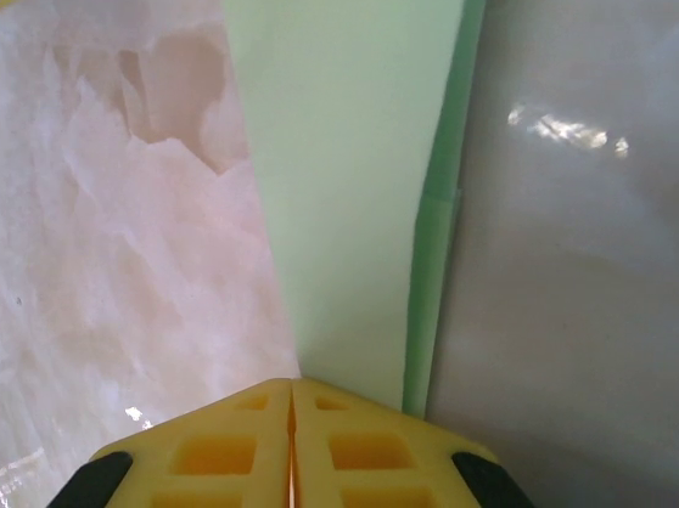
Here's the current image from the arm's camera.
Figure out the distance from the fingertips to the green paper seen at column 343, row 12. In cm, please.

7.1

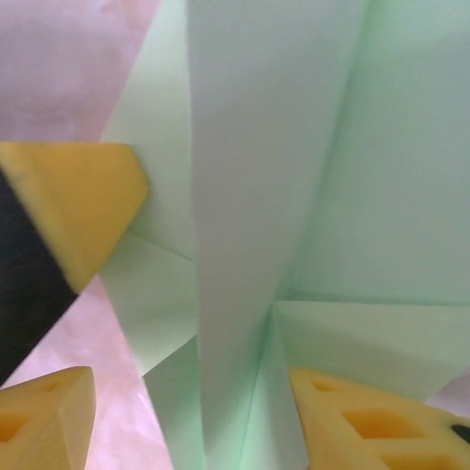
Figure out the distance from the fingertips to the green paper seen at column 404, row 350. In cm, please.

5.4

